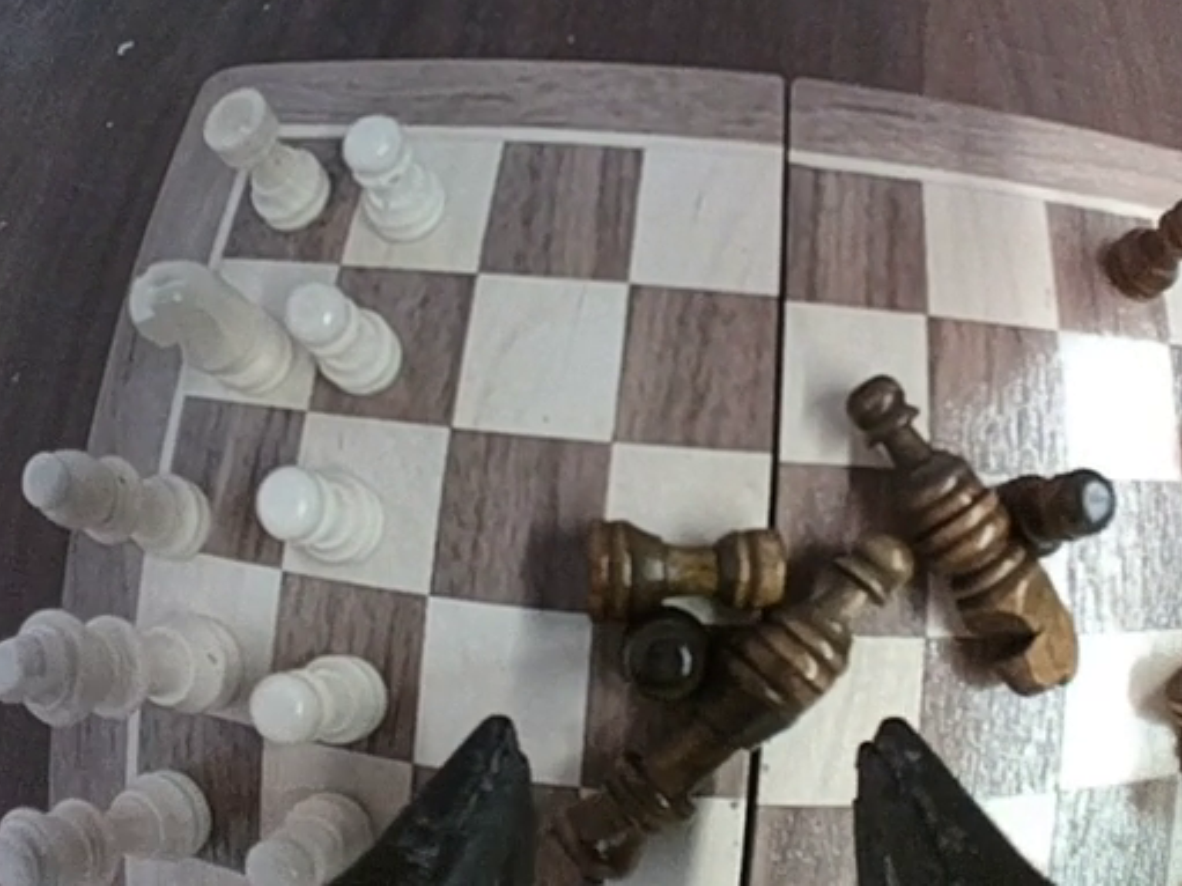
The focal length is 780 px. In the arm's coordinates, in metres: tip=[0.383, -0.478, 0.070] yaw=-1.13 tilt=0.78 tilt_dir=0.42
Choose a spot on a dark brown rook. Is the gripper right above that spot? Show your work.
Dark brown rook: at (637, 567)
Going straight down, the gripper lands at: (694, 740)
Offset right in the picture ≈ -0.008 m
Offset up in the picture ≈ 0.027 m
Picture right, in the arm's axes = (cos(yaw), sin(yaw)) = (cos(-1.13), sin(-1.13)) = (0.427, -0.904)
Picture up, in the arm's axes = (-sin(yaw), cos(yaw)) = (0.904, 0.427)
Move = offset right × picture right + offset up × picture up = -0.008 × (0.427, -0.904) + 0.027 × (0.904, 0.427) = (0.021, 0.019) m
Goal = tip + move = (0.383, -0.478) + (0.021, 0.019) = (0.404, -0.459) m
Length of the move = √(0.021² + 0.019²) = 0.028 m
Lined up (within 0.02 m)? 0.028 ≥ 0.02, so no
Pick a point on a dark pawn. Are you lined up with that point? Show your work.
Dark pawn: at (1053, 510)
Going straight down, the gripper lands at: (694, 740)
Offset right in the picture ≈ 0.058 m
Offset up in the picture ≈ 0.034 m
Picture right, in the arm's axes = (cos(yaw), sin(yaw)) = (cos(-1.13), sin(-1.13)) = (0.427, -0.904)
Picture up, in the arm's axes = (-sin(yaw), cos(yaw)) = (0.904, 0.427)
Move = offset right × picture right + offset up × picture up = 0.058 × (0.427, -0.904) + 0.034 × (0.904, 0.427) = (0.056, -0.038) m
Goal = tip + move = (0.383, -0.478) + (0.056, -0.038) = (0.439, -0.516) m
Length of the move = √(0.056² + (-0.038)²) = 0.068 m
Lined up (within 0.02 m)? 0.068 ≥ 0.02, so no
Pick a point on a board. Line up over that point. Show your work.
Board: at (662, 274)
Going straight down, the gripper lands at: (694, 740)
Offset right in the picture ≈ -0.006 m
Offset up in the picture ≈ 0.083 m
Picture right, in the arm's axes = (cos(yaw), sin(yaw)) = (cos(-1.13), sin(-1.13)) = (0.427, -0.904)
Picture up, in the arm's axes = (-sin(yaw), cos(yaw)) = (0.904, 0.427)
Move = offset right × picture right + offset up × picture up = -0.006 × (0.427, -0.904) + 0.083 × (0.904, 0.427) = (0.072, 0.041) m
Goal = tip + move = (0.383, -0.478) + (0.072, 0.041) = (0.455, -0.437) m
Length of the move = √(0.072² + 0.041²) = 0.083 m
Lined up already (within 0.02 m)? 0.083 ≥ 0.02, so no
